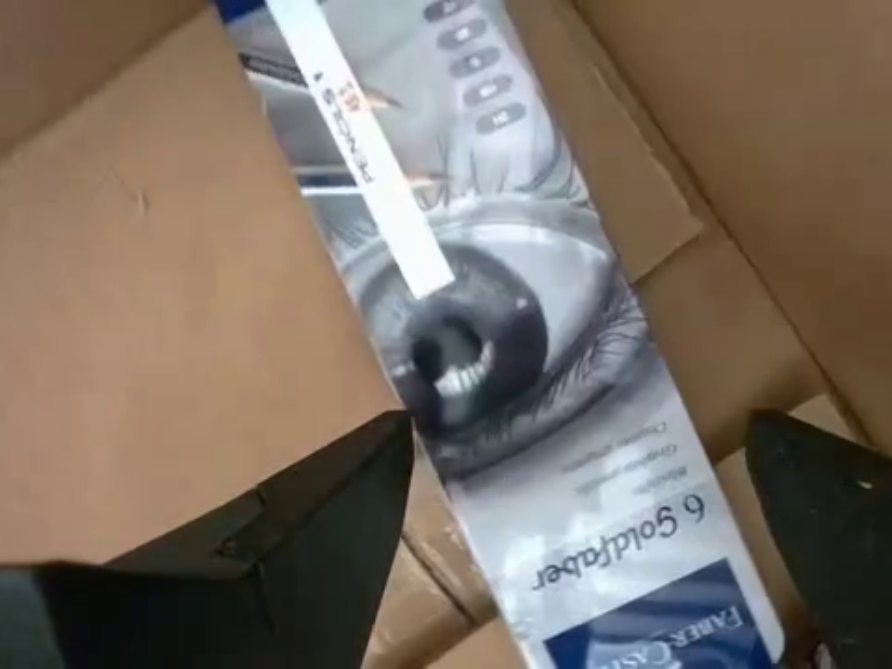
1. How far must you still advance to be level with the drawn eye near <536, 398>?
Roughly 0.5 inches ahead of the tips.
